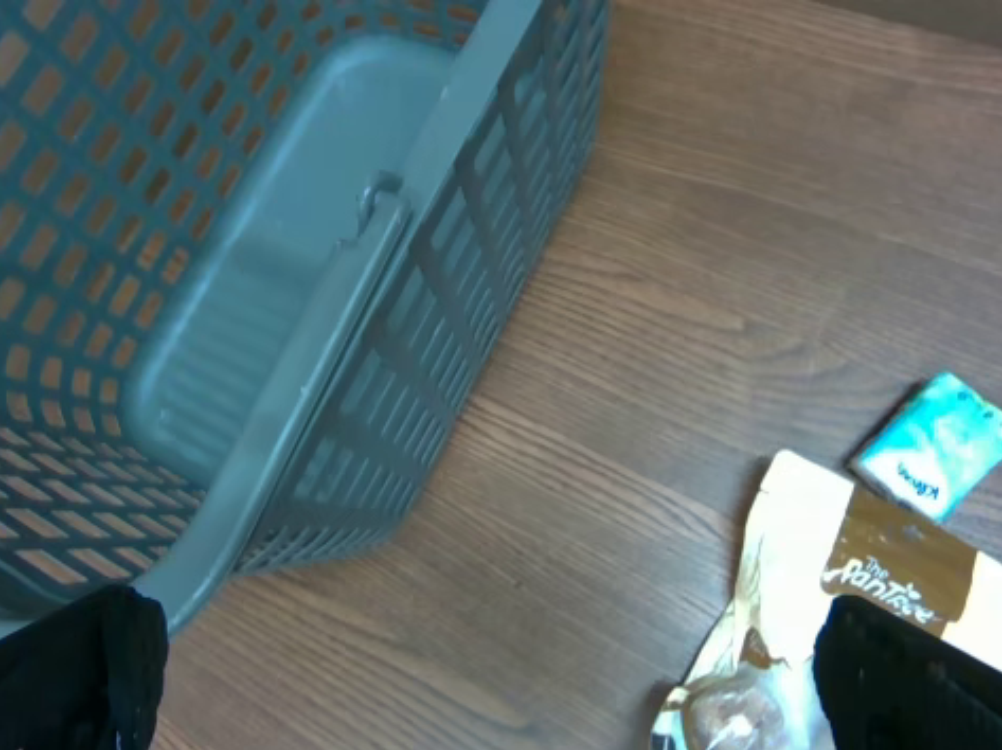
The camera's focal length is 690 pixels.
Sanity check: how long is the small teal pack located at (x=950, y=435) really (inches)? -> Approximately 3.0 inches.
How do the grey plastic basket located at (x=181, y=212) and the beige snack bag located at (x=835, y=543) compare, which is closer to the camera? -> The beige snack bag.
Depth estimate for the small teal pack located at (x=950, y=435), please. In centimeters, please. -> Approximately 37.7 centimeters.
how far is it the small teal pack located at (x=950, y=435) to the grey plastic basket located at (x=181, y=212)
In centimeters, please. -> Approximately 49.8 centimeters.
